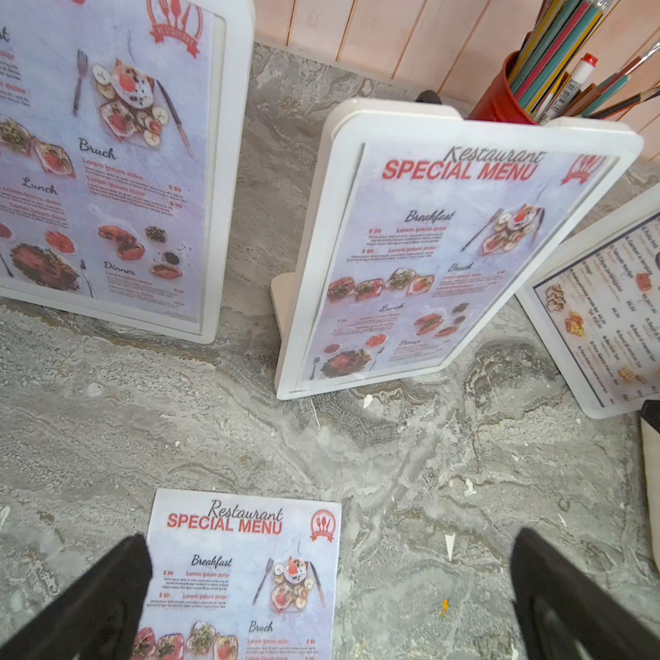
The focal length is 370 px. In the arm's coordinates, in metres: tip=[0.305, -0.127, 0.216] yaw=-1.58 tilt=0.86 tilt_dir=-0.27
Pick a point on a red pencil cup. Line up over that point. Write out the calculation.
Red pencil cup: pixel (497, 106)
Where the gripper would land: (252, 504)
Error right in the image ≈ 0.189 m
Error up in the image ≈ 0.317 m
Image right, in the arm's axes = (cos(yaw), sin(yaw)) = (cos(-1.58), sin(-1.58)) = (-0.009, -1.000)
Image up, in the arm's axes = (-sin(yaw), cos(yaw)) = (1.000, -0.009)
Move = error right × image right + error up × image up = 0.189 × (-0.009, -1.000) + 0.317 × (1.000, -0.009) = (0.315, -0.192) m
Goal = tip + move = (0.305, -0.127) + (0.315, -0.192) = (0.620, -0.319) m
Length of the move = √(0.315² + (-0.192)²) = 0.369 m
Lined up before moving (within 0.02 m)? 0.369 ≥ 0.02, so no
